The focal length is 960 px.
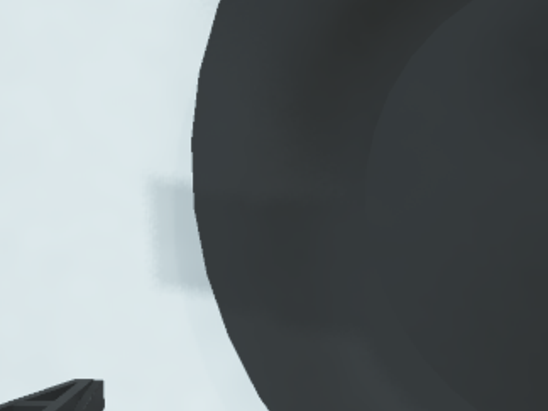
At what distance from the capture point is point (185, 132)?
11.31 inches

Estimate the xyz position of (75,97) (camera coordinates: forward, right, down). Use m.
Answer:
(0.305, -0.062, -0.034)

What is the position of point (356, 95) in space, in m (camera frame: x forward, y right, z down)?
(0.247, 0.021, -0.029)

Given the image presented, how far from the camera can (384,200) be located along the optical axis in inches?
10.05

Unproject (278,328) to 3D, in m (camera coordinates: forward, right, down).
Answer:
(0.276, 0.001, 0.035)

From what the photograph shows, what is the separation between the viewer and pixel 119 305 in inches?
12.72

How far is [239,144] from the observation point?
0.861 ft

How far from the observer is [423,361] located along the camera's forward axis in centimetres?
26.4

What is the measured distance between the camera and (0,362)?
1.191 feet

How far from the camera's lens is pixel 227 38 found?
252 millimetres

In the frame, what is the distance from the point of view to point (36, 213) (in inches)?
12.97

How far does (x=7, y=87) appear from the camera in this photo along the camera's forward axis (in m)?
0.318
